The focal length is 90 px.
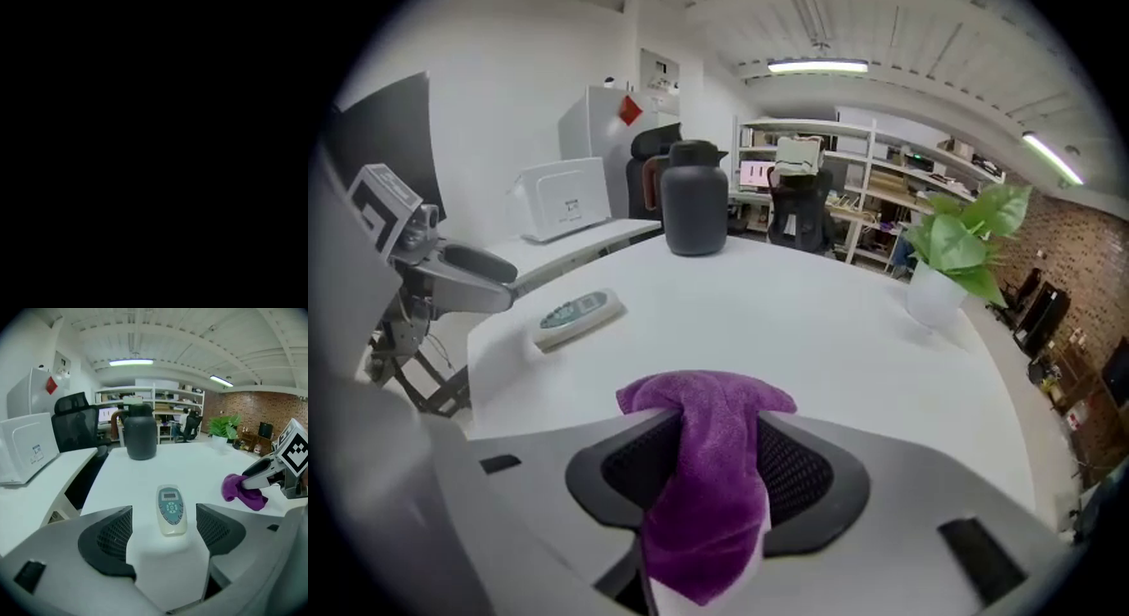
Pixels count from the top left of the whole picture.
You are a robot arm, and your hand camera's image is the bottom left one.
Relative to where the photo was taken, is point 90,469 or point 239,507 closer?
point 239,507

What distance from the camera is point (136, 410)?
30.2cm

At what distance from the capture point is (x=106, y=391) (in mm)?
2300

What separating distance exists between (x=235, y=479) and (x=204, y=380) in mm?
4754

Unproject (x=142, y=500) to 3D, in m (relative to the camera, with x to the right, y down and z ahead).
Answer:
(-0.029, 0.091, 0.210)

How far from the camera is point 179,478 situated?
0.272 m

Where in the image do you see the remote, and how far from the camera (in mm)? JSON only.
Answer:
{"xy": [171, 510], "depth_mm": 157}

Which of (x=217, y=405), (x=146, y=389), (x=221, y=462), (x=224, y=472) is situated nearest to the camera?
(x=224, y=472)

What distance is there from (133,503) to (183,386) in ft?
12.187

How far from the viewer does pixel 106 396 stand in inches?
90.27

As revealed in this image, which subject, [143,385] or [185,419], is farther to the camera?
[143,385]

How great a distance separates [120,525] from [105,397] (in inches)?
132.25

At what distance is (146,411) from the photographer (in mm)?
311

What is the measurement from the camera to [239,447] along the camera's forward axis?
8.679ft

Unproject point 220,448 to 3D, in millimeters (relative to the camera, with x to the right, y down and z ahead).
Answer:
(409, -83, 467)

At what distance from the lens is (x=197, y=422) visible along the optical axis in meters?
2.156

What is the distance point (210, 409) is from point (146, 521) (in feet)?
19.614

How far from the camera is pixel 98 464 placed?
0.526 metres
